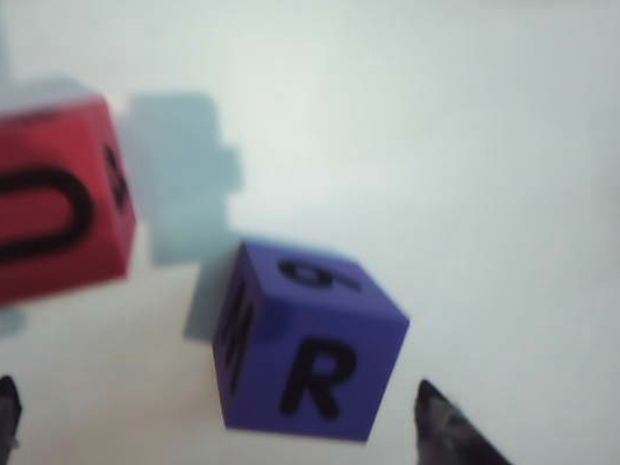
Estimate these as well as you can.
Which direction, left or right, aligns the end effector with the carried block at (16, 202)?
Left, as far as I can tell.
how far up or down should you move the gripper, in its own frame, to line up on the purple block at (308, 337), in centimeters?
It's 4 cm down in the gripper's frame.
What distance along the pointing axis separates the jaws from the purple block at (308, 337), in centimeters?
About 6 cm.
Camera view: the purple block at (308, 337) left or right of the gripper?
Looks like right.
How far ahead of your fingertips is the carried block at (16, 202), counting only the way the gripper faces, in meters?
Something like 0.06 m.
